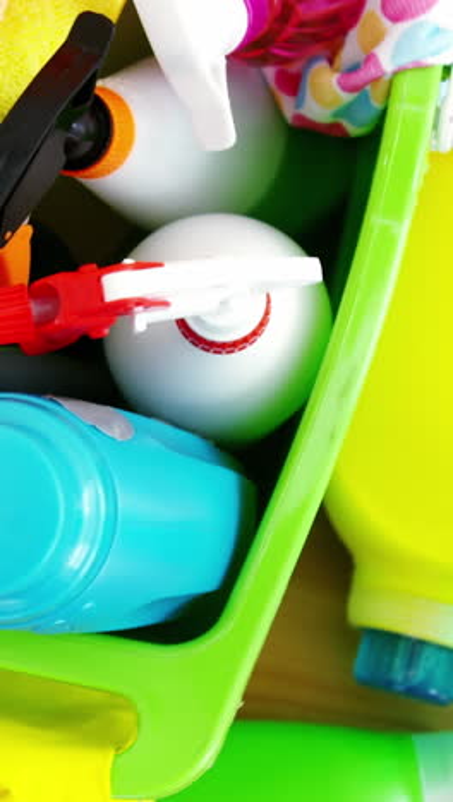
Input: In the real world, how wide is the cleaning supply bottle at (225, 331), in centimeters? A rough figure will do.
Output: 8
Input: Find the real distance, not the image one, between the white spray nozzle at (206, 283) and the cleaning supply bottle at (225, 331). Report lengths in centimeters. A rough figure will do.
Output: 4
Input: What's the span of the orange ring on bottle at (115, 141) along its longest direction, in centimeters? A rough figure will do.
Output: 3
